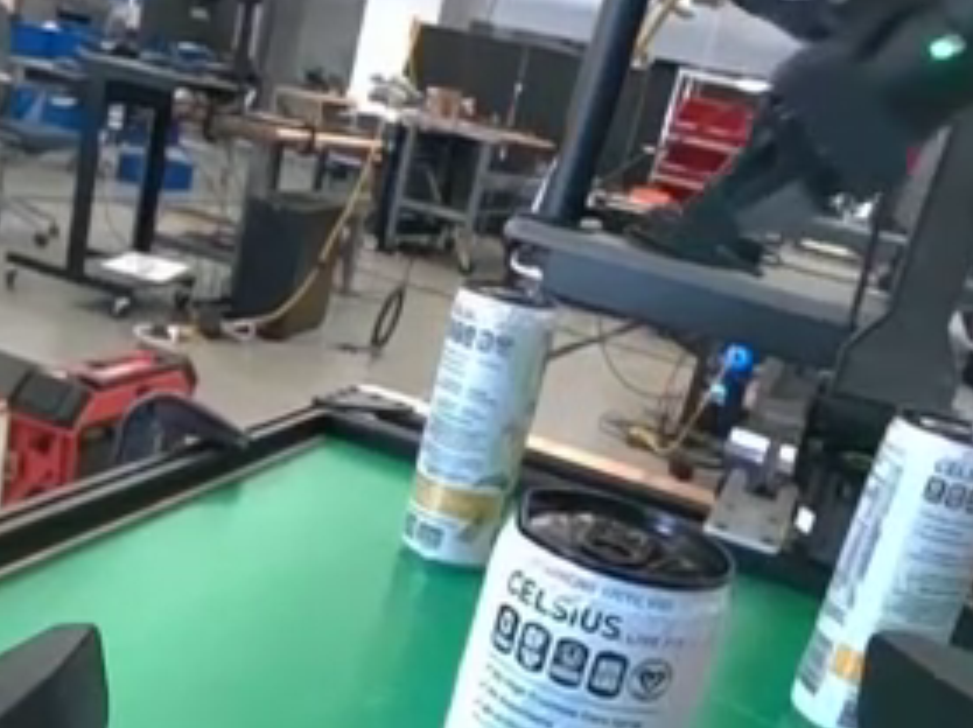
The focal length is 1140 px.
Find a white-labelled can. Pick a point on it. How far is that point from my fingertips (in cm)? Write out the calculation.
Where the fingertips would meet: pixel (489, 678), depth ≈ 11.0 cm
White-labelled can: pixel (502, 323), depth ≈ 58.7 cm
Forward = object depth - fingertip depth = 58.7 - 11.0 = 47.7 cm
Right of the fingertips ≈ 5.1 cm
Down from the fingertips ≈ -10.0 cm
Distance = √(forward² + right² + down²) = √(47.7² + 5.1² + (-10.0)²) = 49.0 cm
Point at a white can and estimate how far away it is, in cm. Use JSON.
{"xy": [603, 603], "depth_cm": 24.3}
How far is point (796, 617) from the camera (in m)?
0.655
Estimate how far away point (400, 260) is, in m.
4.777
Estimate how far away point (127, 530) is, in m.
0.582
